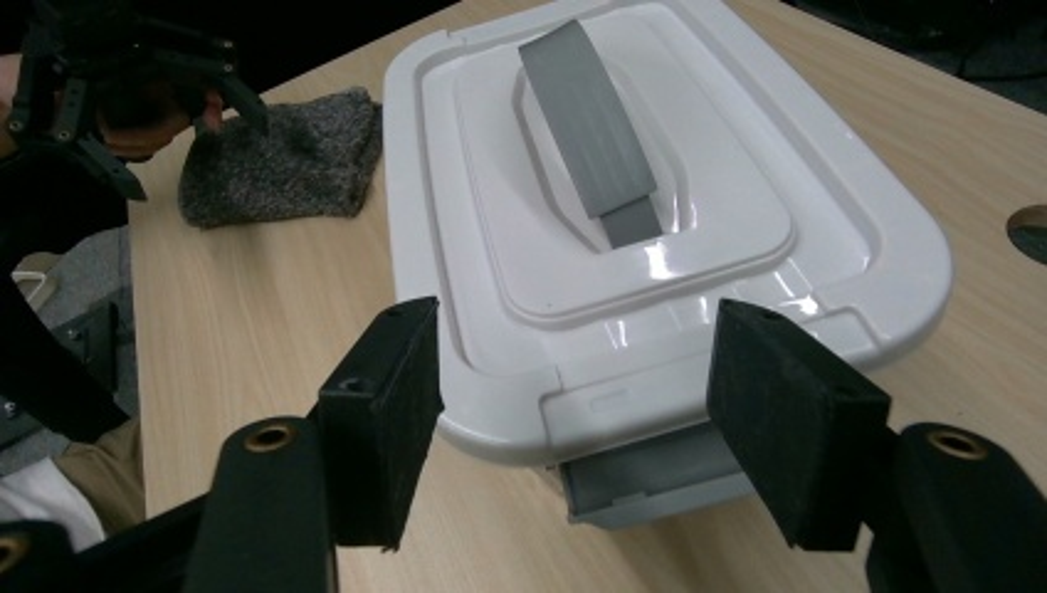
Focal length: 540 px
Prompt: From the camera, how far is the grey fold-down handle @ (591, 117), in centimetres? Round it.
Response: 18 centimetres

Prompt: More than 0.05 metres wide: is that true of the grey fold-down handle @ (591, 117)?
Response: no

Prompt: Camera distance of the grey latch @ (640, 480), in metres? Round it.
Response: 0.16 metres

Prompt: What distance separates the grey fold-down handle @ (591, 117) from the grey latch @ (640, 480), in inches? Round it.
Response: 5 inches

